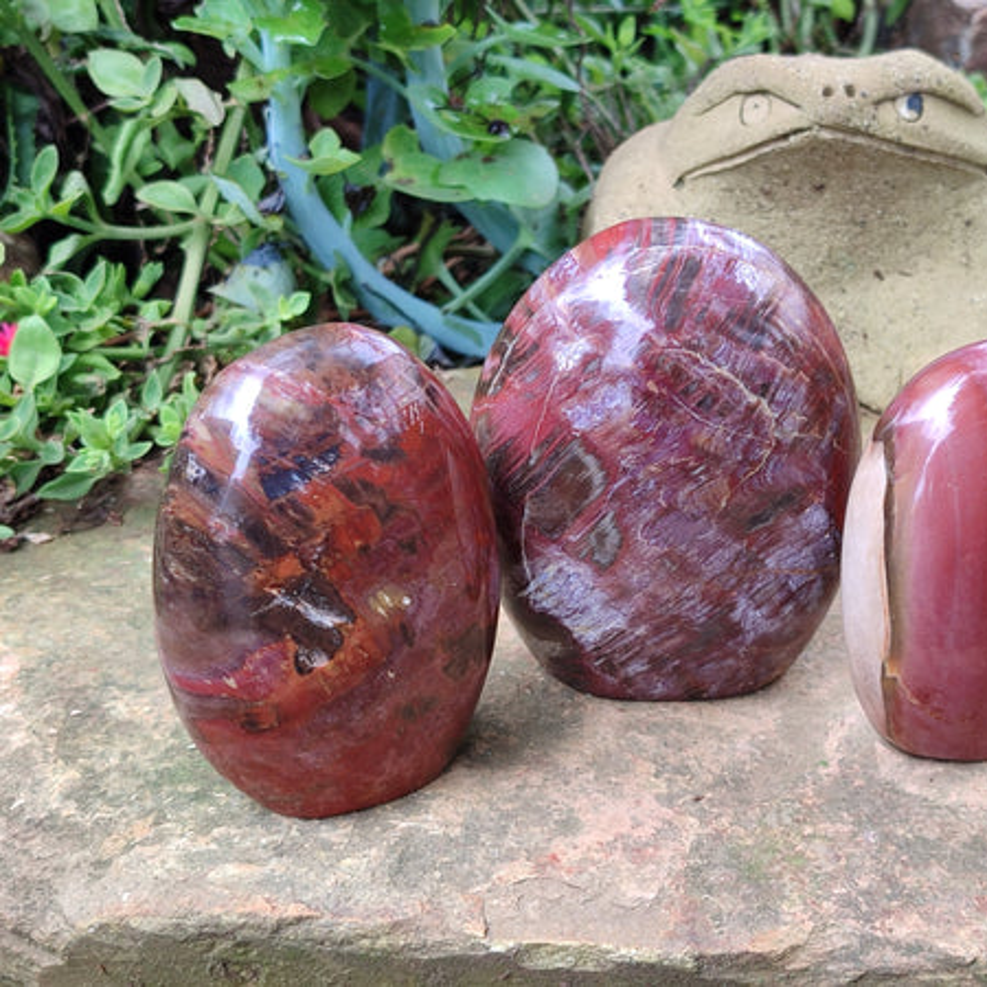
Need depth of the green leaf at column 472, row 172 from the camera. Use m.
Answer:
0.811
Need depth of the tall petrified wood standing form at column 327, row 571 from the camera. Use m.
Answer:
0.591
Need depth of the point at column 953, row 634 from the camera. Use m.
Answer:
0.609
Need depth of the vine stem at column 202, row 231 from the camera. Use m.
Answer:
0.839
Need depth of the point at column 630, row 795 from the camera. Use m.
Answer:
0.627
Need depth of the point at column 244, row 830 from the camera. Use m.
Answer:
0.618
